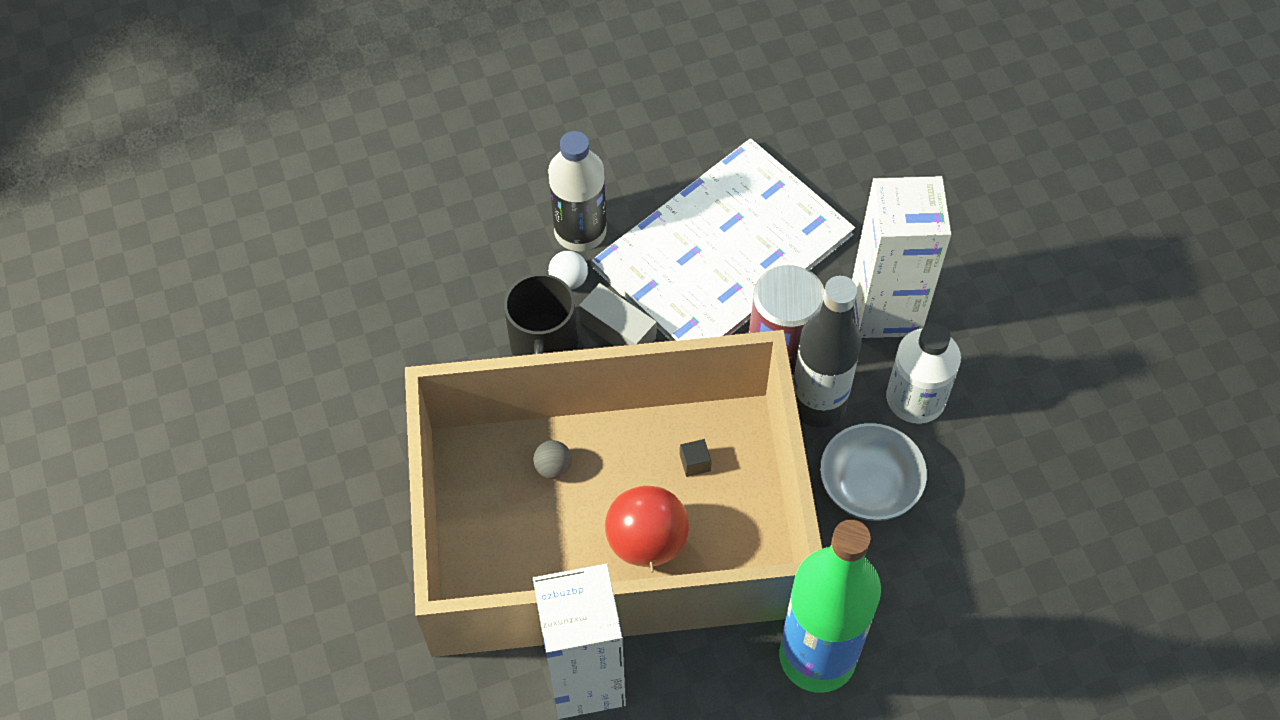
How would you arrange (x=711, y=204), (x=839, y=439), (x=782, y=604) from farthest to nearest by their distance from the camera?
(x=711, y=204)
(x=839, y=439)
(x=782, y=604)

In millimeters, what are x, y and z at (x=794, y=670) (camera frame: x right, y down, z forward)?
(147, 296, 1527)

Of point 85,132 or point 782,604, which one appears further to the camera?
point 85,132

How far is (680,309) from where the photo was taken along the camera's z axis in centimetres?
174.1

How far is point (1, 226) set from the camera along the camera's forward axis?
1.82 meters

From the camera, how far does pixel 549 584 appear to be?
1.39 metres

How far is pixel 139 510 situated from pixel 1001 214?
3.261 feet

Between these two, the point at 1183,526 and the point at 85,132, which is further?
the point at 85,132

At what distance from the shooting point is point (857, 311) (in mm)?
1734

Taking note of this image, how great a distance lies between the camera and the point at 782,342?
1.60m

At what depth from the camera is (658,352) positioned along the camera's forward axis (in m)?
1.60

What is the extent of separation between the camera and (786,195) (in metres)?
1.81

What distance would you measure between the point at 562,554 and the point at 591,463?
0.345 feet

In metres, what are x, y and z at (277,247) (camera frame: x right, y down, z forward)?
(-0.408, -0.127, 1.801)

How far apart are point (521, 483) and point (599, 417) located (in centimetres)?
11.0

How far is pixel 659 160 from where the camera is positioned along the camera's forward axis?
1.85 meters

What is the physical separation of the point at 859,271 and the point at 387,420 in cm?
52.7
